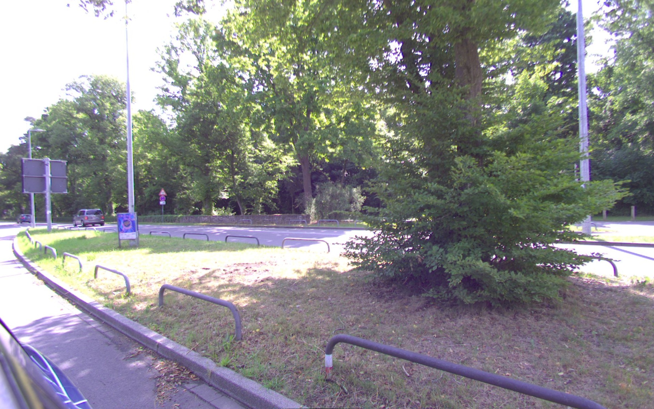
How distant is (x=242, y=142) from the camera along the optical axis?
33.5m

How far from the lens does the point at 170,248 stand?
11113mm

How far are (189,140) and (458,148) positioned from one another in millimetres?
30324

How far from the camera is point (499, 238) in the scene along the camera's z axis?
397 cm

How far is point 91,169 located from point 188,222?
23530 millimetres

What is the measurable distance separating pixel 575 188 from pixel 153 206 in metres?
46.4

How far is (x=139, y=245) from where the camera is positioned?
11.8m

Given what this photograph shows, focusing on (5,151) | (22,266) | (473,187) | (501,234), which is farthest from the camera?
(5,151)

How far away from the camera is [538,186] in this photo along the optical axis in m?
3.98

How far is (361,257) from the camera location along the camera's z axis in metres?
7.98

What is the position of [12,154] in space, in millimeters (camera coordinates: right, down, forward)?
(-60691, -9265, 66695)

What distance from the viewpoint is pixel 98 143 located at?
56.6 metres

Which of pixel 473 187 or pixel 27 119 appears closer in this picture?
pixel 473 187

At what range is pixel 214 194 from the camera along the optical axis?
37.8m

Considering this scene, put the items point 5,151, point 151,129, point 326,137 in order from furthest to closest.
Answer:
1. point 5,151
2. point 151,129
3. point 326,137

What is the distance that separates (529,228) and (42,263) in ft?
36.2

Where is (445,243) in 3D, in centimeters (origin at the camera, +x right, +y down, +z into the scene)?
(163, 52, 447)

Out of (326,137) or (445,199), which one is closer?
(445,199)

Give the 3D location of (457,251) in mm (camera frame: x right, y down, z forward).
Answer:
(1525, 523, 3813)

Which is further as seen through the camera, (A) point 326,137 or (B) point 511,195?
(A) point 326,137

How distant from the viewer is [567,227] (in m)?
3.68

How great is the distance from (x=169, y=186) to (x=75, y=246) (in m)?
29.1

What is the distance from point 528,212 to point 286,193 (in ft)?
148
